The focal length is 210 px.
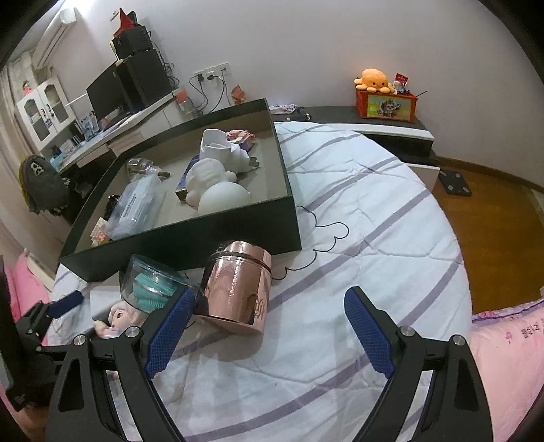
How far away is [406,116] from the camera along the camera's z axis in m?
0.79

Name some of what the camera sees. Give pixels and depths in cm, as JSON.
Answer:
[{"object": "orange plush", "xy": [374, 78], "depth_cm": 70.4}, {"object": "rose-gold tin", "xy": [238, 289], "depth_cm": 11.1}, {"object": "dark green box", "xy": [190, 238], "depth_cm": 13.5}, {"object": "pink doll", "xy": [119, 316], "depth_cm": 11.9}]

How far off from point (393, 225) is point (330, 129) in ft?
0.60

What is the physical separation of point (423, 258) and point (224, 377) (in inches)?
6.45

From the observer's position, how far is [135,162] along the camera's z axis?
0.25 meters

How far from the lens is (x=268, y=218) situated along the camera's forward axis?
127 mm

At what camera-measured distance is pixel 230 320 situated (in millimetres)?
103

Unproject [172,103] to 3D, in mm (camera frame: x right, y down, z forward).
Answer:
(-594, -804, 1016)

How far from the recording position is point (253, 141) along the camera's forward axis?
0.28 metres

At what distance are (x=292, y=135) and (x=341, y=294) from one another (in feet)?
0.75

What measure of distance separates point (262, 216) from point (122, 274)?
15.5cm

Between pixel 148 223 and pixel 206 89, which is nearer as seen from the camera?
pixel 148 223

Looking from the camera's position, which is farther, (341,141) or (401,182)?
(341,141)

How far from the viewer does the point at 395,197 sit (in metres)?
0.17

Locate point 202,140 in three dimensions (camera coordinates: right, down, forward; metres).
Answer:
(-0.072, -0.102, 0.208)

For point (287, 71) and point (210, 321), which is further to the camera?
point (287, 71)

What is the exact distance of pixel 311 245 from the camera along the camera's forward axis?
0.16m

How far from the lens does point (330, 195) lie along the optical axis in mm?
184
